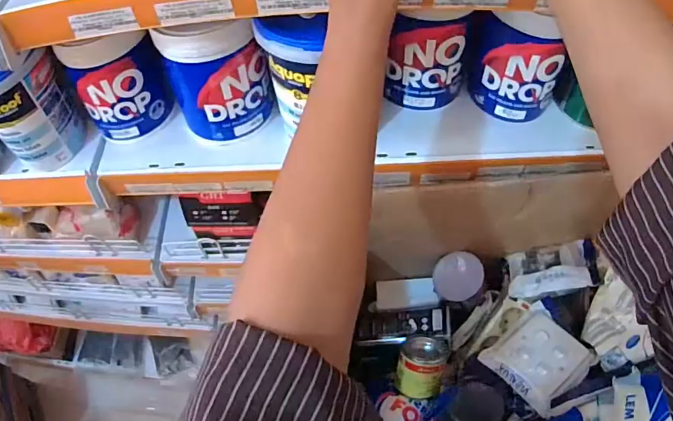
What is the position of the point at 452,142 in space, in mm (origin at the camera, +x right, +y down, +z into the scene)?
(122, -70, 487)

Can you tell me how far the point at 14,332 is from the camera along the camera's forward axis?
1093 millimetres

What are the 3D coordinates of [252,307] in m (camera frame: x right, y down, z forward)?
(-0.034, 0.040, 0.192)

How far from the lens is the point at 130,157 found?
492 millimetres

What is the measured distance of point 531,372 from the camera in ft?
1.548

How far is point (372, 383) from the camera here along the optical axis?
581 mm

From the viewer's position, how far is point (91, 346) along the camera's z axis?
1.281 metres

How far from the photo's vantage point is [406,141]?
49.4 centimetres

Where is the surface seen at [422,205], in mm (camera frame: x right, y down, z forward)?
(85, -4, 467)

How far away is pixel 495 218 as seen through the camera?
0.509m

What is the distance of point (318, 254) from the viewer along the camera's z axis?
8.00 inches

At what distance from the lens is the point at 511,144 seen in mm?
478
